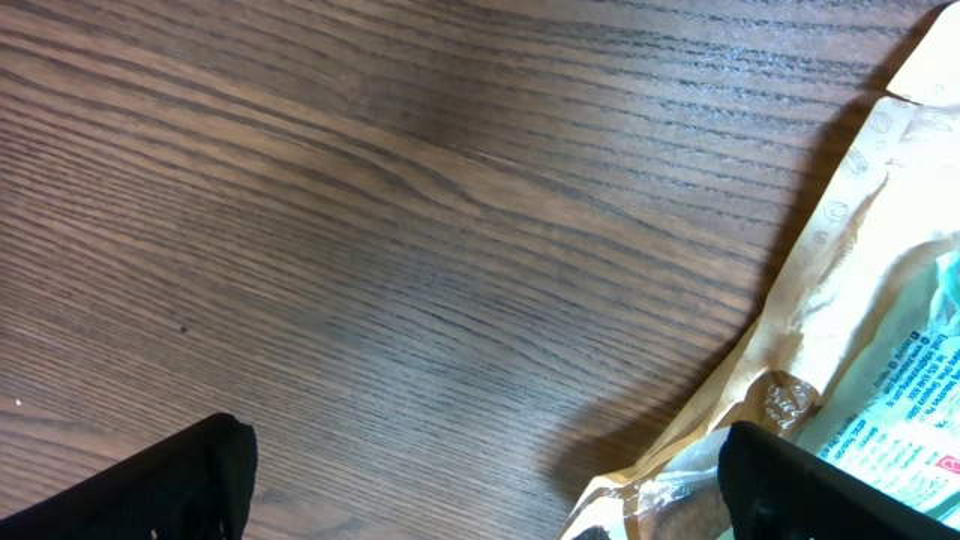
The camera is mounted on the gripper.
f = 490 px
Q1. Sideways distance, fingertips to the crinkled tan packet?
Options: 11.5 centimetres left | 11.5 centimetres right
A1. 11.5 centimetres right

Q2. How far does the TCP still need to travel forward to reach the level of the crinkled tan packet?
Options: 4.0 centimetres | 5.9 centimetres | 8.6 centimetres | 12.6 centimetres
A2. 5.9 centimetres

Q3. Find the gripper-frame vertical offset from the pointing axis to the crinkled tan packet.
Options: 2.5 centimetres down | 2.5 centimetres up
A3. 2.5 centimetres up

